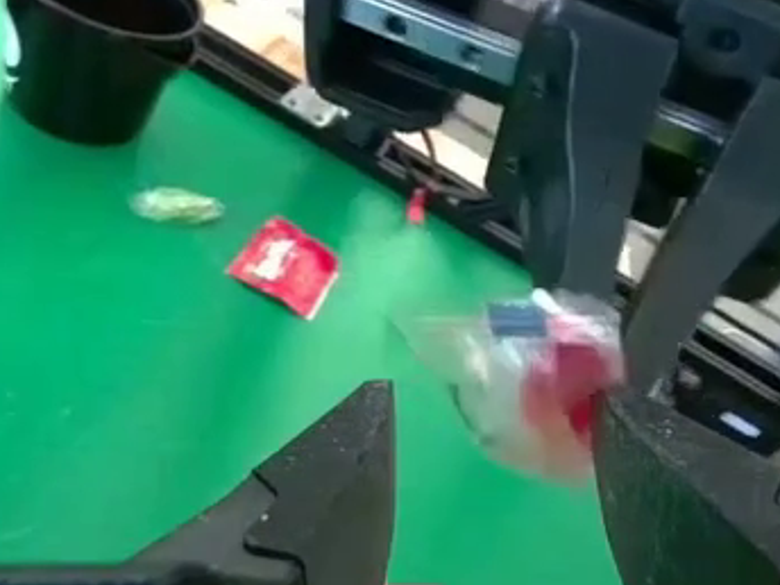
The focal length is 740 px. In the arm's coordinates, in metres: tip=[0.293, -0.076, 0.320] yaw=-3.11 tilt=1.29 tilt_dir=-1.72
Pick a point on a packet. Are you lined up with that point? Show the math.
Packet: at (536, 375)
Spot straight below the gripper: below the picture
Gap right in the picture ≈ 0.007 m
Gap up in the picture ≈ 0.011 m
Picture right, in the arm's axes = (cos(yaw), sin(yaw)) = (cos(-3.11), sin(-3.11)) = (-1.000, -0.032)
Picture up, in the arm's axes = (-sin(yaw), cos(yaw)) = (0.032, -1.000)
Move = gap right × picture right + gap up × picture up = 0.007 × (-1.000, -0.032) + 0.011 × (0.032, -1.000) = (-0.007, -0.011) m
New position = tip + move = (0.293, -0.076) + (-0.007, -0.011) = (0.286, -0.087) m
Distance to move = √((-0.007)² + (-0.011)²) = 0.013 m
Lined up (within 0.02 m)? 0.013 < 0.02, so yes
